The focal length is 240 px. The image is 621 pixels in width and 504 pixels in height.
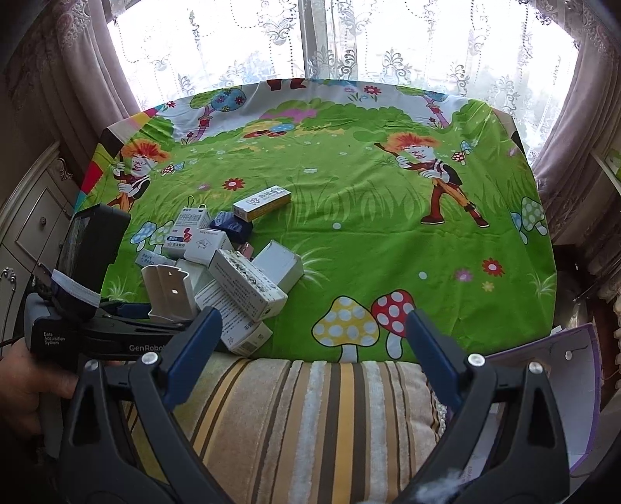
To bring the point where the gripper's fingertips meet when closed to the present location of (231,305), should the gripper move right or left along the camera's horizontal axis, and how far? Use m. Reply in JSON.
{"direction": "left", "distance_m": 0.076}

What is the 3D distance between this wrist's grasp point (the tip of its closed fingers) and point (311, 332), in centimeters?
11.1

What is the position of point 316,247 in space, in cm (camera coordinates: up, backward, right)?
(-0.8, -28.6, 0.2)

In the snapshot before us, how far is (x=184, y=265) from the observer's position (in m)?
0.240

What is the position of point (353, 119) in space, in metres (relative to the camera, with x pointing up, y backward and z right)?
(0.273, -0.483, 0.088)

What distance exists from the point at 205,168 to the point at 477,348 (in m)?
0.513

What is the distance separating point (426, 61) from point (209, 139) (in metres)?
0.631

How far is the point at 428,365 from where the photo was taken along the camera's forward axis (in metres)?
0.081

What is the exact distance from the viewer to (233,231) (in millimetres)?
280

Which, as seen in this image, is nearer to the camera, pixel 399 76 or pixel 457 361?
pixel 457 361

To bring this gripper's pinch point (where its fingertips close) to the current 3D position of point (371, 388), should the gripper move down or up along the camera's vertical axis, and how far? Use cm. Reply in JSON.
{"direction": "down", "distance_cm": 7.6}

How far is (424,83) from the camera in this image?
53.1 cm

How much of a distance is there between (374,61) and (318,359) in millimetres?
705

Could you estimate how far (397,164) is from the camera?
15.01 inches

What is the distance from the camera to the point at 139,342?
11.6cm

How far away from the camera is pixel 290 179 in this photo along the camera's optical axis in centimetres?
36.8

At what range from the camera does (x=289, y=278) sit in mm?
239

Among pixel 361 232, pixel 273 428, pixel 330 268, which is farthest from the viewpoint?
pixel 361 232

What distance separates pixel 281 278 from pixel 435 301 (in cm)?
16.7

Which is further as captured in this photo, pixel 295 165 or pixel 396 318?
pixel 295 165

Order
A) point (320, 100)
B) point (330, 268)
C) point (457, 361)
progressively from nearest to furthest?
1. point (457, 361)
2. point (330, 268)
3. point (320, 100)

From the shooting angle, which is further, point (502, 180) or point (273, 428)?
point (502, 180)

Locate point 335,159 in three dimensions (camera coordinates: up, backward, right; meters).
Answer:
(0.141, -0.395, 0.037)

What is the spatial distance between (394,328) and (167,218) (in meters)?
0.363

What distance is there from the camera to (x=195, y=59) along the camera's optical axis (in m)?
0.510

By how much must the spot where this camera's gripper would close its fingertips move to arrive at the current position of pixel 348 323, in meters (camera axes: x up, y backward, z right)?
(-0.046, -0.096, 0.033)

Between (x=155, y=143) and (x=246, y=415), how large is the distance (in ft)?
2.003
